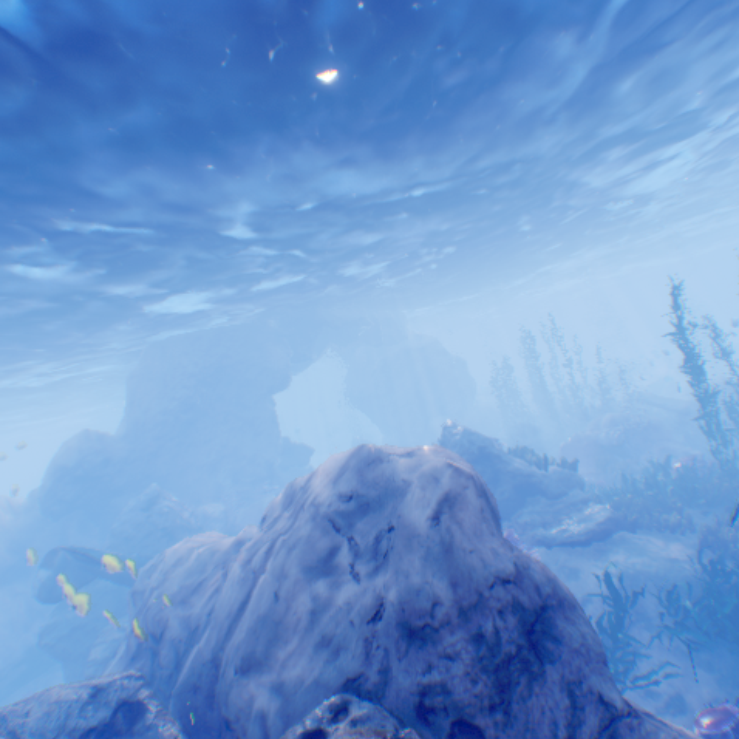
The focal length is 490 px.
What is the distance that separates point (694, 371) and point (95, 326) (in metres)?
24.1

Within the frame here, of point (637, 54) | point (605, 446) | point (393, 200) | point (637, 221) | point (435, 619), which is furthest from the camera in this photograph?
point (637, 221)

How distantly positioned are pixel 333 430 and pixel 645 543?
180 ft

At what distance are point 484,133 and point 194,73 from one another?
8.28 m

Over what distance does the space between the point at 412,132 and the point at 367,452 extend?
29.1 ft

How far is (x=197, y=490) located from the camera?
27.6m

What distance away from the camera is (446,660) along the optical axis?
532cm

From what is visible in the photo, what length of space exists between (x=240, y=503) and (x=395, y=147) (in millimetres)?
20214

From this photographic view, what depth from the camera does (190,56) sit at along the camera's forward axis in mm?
8147

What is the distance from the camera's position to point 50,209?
11.9m

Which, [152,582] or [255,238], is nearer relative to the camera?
[152,582]

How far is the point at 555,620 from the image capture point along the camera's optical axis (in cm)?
606

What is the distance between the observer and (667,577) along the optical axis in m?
11.8

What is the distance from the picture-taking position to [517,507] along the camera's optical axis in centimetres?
1629

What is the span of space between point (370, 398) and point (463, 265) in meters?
15.2

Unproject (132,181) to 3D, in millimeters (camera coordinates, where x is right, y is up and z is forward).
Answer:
(-5531, 4421, 11536)

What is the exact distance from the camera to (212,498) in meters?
27.3

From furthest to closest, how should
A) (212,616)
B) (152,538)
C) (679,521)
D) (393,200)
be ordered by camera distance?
1. (152,538)
2. (393,200)
3. (679,521)
4. (212,616)

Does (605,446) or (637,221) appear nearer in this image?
(605,446)

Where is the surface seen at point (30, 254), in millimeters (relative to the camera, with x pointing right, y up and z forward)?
(-9433, 3248, 13933)

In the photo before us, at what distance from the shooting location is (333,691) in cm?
556

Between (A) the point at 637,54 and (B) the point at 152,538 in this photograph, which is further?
(B) the point at 152,538

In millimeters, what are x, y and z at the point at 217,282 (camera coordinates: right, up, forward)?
(-6395, 3742, 20931)
